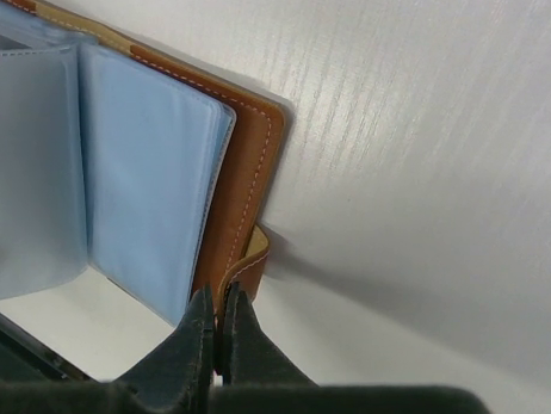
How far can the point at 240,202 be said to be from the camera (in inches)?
6.16

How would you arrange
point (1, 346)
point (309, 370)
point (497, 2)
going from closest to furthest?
point (497, 2)
point (309, 370)
point (1, 346)

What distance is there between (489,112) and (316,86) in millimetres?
45

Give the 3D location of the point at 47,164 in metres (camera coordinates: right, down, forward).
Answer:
(-0.081, -0.015, 0.162)

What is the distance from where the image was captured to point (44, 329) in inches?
10.20

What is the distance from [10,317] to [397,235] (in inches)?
9.68

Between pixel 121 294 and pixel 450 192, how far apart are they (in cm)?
15.2

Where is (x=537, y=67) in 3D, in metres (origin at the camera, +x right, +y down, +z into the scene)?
(0.059, -0.032, 0.112)

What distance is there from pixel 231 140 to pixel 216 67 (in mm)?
23

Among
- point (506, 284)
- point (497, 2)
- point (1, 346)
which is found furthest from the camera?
point (1, 346)

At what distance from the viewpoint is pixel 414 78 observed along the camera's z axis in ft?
0.407

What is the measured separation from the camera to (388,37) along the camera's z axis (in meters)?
0.123

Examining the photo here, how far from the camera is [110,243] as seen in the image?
185mm

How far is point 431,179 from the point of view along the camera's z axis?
0.132 meters

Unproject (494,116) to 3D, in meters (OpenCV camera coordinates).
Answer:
(0.053, -0.022, 0.119)

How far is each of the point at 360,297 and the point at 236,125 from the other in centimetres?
6.9

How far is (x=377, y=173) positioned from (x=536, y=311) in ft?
0.191

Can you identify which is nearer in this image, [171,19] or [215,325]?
[215,325]

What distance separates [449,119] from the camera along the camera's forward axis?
0.124 metres

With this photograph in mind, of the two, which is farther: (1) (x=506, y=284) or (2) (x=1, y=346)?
(2) (x=1, y=346)

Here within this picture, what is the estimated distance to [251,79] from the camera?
0.144 m

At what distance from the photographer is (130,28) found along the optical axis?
0.156 m
